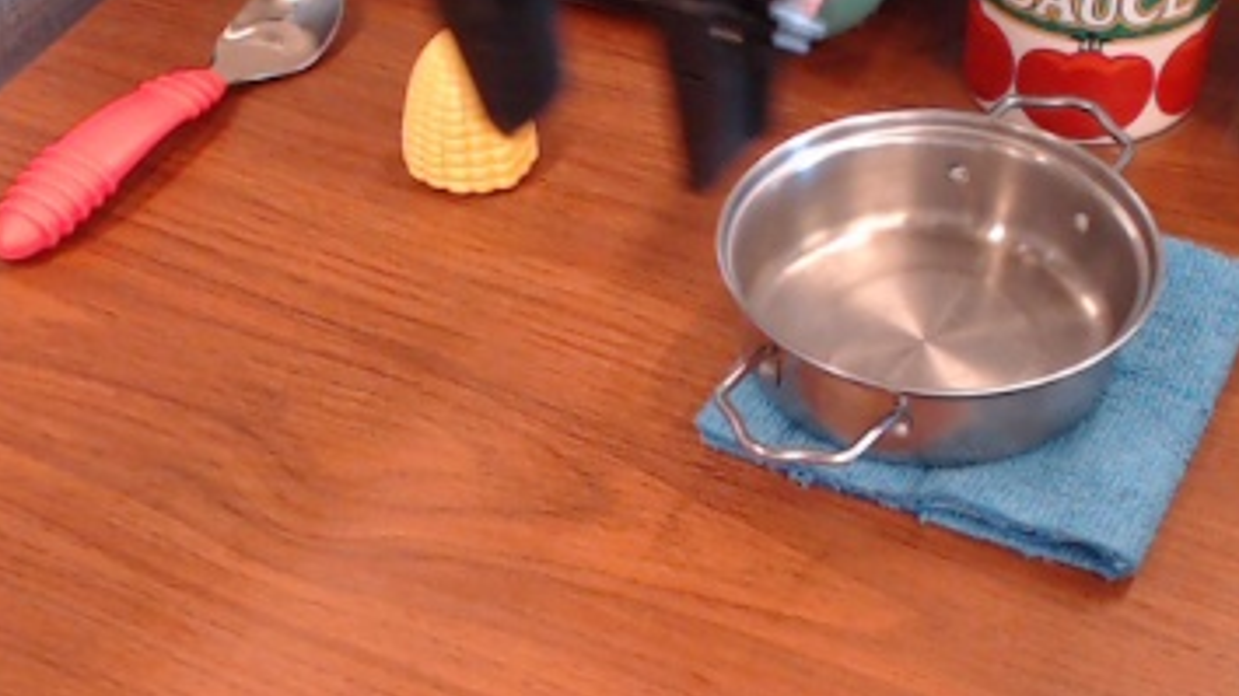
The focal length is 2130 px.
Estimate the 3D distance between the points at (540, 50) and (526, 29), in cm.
0.8
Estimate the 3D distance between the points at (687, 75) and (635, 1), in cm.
2.3
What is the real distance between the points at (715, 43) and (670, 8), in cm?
1.2
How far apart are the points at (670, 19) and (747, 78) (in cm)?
3.4
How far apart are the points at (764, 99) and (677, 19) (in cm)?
4.0
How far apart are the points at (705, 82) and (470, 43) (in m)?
0.066
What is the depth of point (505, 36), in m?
0.488
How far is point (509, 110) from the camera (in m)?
0.497
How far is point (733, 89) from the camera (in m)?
0.463
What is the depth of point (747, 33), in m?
0.441
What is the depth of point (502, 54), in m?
0.489
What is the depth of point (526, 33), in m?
0.494
